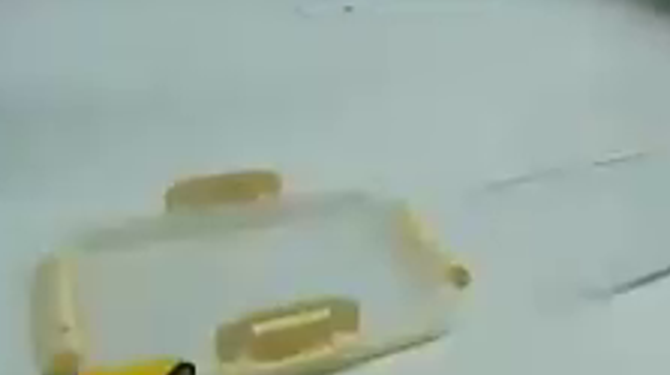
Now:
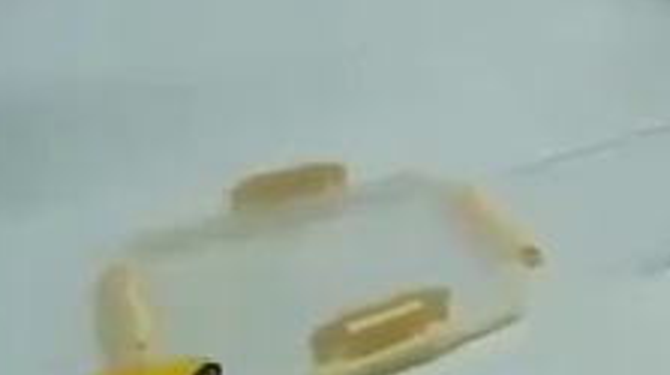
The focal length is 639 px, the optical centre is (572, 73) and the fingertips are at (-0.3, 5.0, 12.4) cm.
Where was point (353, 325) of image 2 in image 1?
[257, 327]
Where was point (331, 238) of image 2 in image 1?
[263, 245]
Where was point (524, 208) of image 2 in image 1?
[464, 229]
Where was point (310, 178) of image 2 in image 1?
[242, 185]
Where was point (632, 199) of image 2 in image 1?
[582, 225]
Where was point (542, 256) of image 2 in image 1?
[470, 277]
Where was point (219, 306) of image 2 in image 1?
[140, 298]
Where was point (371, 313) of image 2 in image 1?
[275, 317]
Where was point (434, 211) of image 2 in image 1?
[367, 227]
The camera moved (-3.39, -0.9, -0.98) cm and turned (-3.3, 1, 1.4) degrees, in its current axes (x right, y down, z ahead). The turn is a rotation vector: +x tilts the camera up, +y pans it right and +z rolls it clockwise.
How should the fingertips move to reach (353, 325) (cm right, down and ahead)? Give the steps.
Match in image 1: (257, 327)
Lens distortion: too large to triangulate
Estimated depth ≈ 21.2 cm
Right of the camera ≈ -8.1 cm
Down from the camera ≈ 9.3 cm
Offset = (right, down, depth) − fingertips = (-8.1, 9.3, 21.2) − (-0.3, 5.0, 12.4) = (-7.8, 4.3, 8.8) cm
Between the fingers? no
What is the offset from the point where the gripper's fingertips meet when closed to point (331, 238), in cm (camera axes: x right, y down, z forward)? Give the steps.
Match in image 1: (263, 245)
Lens distortion: too large to triangulate
Estimated depth ≈ 28.5 cm
Right of the camera ≈ -11.6 cm
Down from the camera ≈ 8.0 cm
Offset = (right, down, depth) − fingertips = (-11.6, 8.0, 28.5) − (-0.3, 5.0, 12.4) = (-11.3, 3.0, 16.1) cm
Between the fingers? no
